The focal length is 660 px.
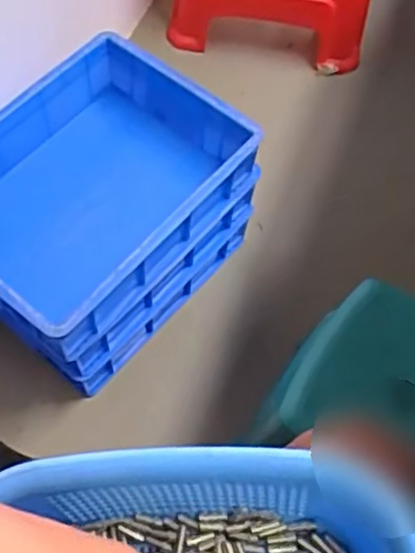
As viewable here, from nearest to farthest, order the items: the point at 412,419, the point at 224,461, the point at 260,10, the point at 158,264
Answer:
the point at 224,461 → the point at 412,419 → the point at 158,264 → the point at 260,10

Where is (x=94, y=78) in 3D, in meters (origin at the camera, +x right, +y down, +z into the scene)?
(-0.174, -0.306, 1.000)

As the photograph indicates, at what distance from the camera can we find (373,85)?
135.6cm

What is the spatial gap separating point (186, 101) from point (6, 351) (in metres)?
0.527

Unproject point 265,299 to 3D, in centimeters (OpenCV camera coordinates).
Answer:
(9.9, 3.8, 115.0)

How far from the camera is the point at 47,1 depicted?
3.563ft

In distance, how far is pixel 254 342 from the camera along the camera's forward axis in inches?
44.21

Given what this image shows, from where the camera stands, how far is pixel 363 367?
31.00 inches

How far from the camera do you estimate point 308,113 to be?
4.593 feet

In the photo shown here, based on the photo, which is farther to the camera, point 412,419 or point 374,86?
point 374,86

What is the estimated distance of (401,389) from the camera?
2.530 ft

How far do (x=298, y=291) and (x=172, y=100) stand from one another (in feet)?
1.261

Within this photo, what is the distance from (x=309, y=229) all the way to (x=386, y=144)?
0.361m

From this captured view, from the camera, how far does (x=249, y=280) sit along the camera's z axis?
1.168 metres

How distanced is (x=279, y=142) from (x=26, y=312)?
83.3 cm

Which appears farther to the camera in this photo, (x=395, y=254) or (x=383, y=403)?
(x=395, y=254)

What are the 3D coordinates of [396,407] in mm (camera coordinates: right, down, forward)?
(212, 147, 768)

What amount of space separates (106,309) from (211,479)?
583mm

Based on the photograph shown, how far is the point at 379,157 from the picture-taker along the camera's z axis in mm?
1396

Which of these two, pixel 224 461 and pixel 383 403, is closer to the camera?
pixel 224 461

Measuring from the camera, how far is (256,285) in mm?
1161

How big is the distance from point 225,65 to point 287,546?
1.198 m

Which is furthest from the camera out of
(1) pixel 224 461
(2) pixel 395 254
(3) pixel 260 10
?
(3) pixel 260 10
